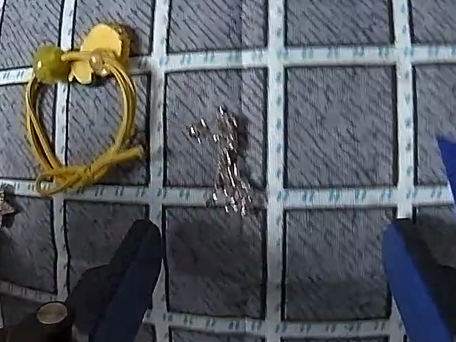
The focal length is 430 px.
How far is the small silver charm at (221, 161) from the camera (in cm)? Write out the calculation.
Physical span ≈ 2.8 cm
Edges: (211, 124), (237, 213)
Apparent span = √((237 − 211)² + (213 − 124)²) = 93 px
Distance from the camera = focal length × physical span ÷ apparent span = 430 × 2.8 ÷ 93 = 12.9 cm
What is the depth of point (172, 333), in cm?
12.8
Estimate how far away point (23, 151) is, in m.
0.14
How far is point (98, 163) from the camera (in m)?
0.13
